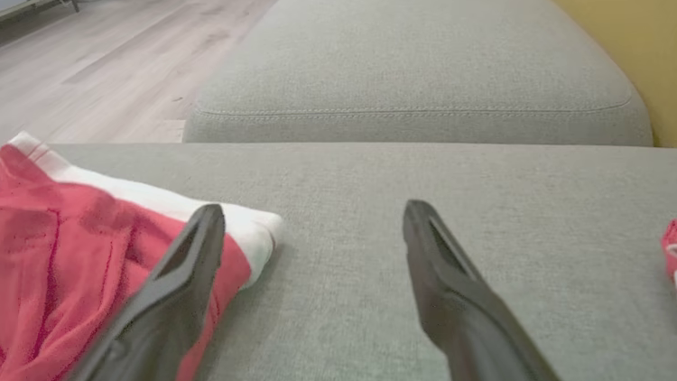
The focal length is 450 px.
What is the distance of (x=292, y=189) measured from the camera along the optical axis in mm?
309

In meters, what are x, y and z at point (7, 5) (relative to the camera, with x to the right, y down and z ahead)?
(-1.750, -0.979, 2.189)

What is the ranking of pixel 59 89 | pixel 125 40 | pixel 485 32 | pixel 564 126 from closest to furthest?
pixel 564 126 → pixel 485 32 → pixel 59 89 → pixel 125 40

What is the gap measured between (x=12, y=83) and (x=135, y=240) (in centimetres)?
200.9

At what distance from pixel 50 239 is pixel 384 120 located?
1.268 ft

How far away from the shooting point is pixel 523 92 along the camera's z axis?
1.659 feet

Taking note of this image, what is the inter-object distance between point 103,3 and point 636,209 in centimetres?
336.7

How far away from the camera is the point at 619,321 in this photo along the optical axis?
0.209 metres

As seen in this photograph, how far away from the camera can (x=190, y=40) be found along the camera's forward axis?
197.3 centimetres

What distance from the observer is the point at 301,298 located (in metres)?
0.225

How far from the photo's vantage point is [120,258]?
186 millimetres

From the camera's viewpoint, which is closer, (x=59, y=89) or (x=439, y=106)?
(x=439, y=106)

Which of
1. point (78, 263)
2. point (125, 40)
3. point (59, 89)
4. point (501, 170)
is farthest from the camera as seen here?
point (125, 40)

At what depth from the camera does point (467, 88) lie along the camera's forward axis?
0.514m

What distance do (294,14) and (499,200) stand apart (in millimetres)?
603

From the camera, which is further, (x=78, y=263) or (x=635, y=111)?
(x=635, y=111)

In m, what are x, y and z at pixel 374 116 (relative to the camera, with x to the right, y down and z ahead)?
(0.041, -0.086, 0.515)

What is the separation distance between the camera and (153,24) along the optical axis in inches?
88.63

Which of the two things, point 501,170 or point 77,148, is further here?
point 77,148

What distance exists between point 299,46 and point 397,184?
1.267 feet

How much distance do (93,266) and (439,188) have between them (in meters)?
0.213

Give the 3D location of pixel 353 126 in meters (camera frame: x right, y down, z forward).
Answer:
(0.017, -0.074, 0.519)

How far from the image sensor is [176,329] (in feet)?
0.250
